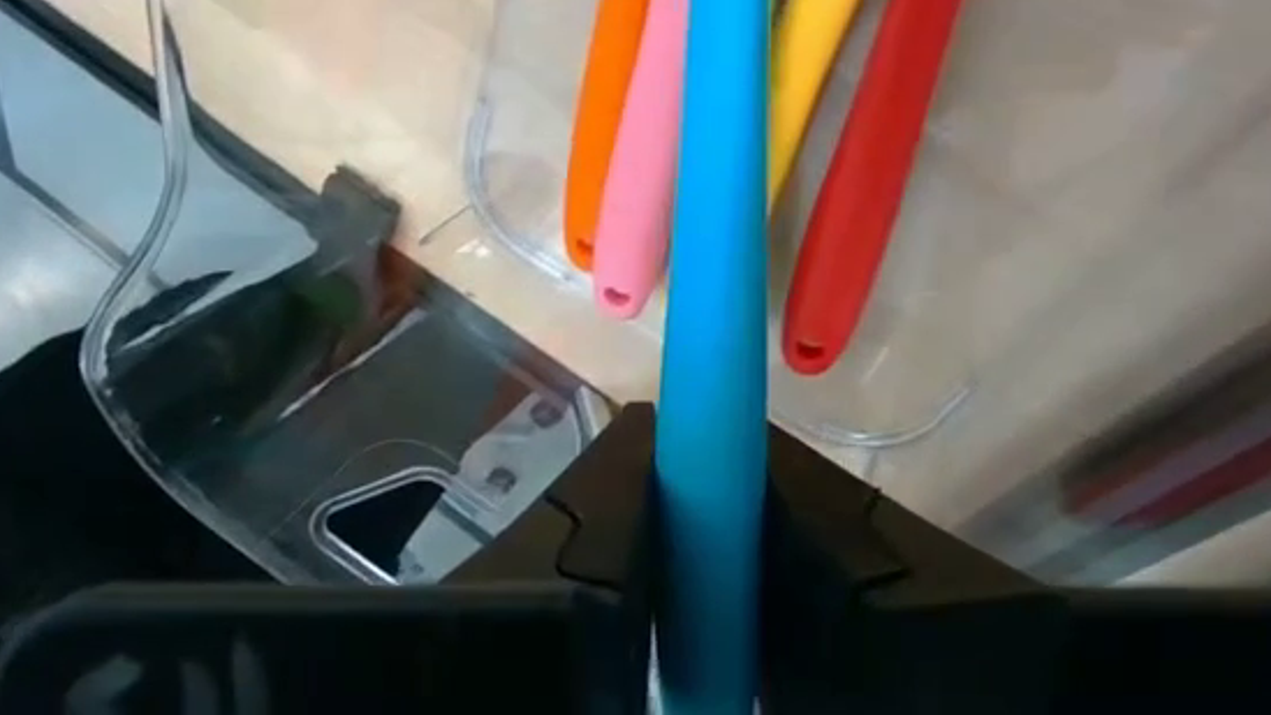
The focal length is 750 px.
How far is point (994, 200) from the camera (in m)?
0.152
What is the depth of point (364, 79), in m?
0.217
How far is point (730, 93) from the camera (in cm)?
8.3
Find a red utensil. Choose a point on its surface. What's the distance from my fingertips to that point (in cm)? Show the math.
Where the fingertips would meet: at (681, 431), depth ≈ 10.9 cm
Red utensil: at (853, 216), depth ≈ 15.8 cm
Ahead = object depth - fingertip depth = 15.8 - 10.9 = 4.9 cm
Right of the fingertips ≈ 4.1 cm
Down from the fingertips ≈ -3.7 cm
Straight-line distance = sqrt(ahead^2 + right^2 + down^2) = sqrt(4.9^2 + 4.1^2 + (-3.7)^2) = 7.4 cm
